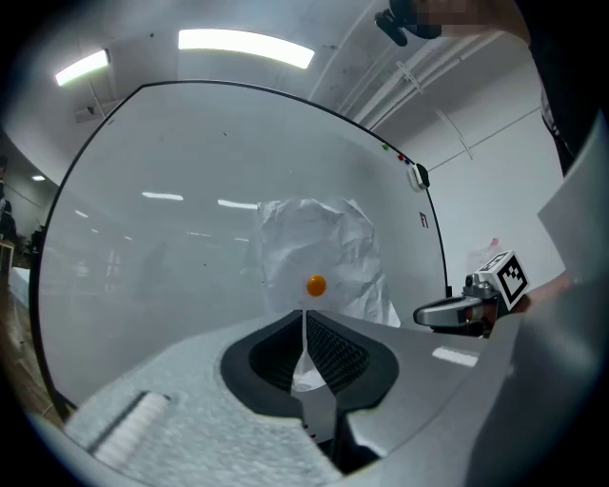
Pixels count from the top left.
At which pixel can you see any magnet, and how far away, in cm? column 316, row 284, 21.8 centimetres
